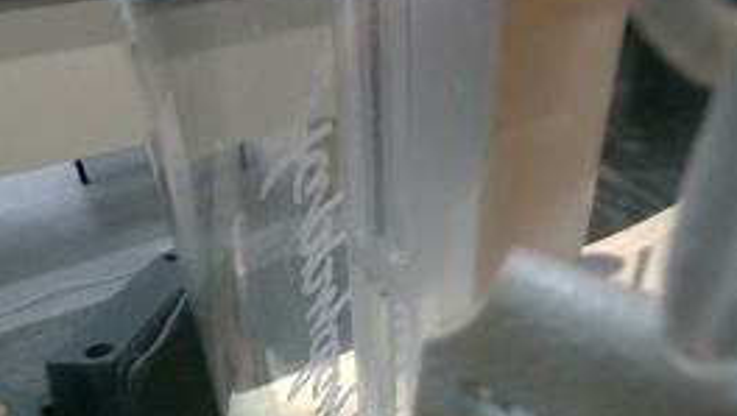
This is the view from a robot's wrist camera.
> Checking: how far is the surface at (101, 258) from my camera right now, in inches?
approximately 64.2 inches
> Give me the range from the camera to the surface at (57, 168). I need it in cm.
approximately 208.9 centimeters
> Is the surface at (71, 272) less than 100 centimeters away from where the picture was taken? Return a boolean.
false
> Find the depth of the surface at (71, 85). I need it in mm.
approximately 1309 millimeters
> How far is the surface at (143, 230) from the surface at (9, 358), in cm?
approximately 50.5 centimeters
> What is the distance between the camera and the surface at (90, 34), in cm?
approximately 127.9 centimeters
